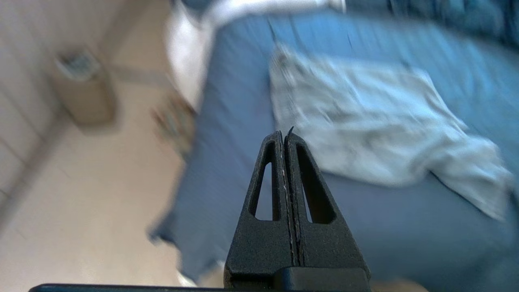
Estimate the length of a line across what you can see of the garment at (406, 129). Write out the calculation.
Actual size ≈ 53.5 cm
Edges: (271, 92), (499, 155)
Size in pixels = √((499 − 271)² + (155 − 92)²) = 237 px
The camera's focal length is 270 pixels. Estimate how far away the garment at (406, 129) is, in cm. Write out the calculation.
Distance from the camera = focal length × actual size / size in pixels = 270 × 53.5 / 237 = 60.9 cm
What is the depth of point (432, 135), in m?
0.578
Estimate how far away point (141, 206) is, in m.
1.133
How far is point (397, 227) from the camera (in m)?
0.535
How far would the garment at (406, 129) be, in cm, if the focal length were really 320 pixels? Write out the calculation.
Distance from the camera = focal length × actual size / size in pixels = 320 × 53.5 / 237 = 72.2 cm
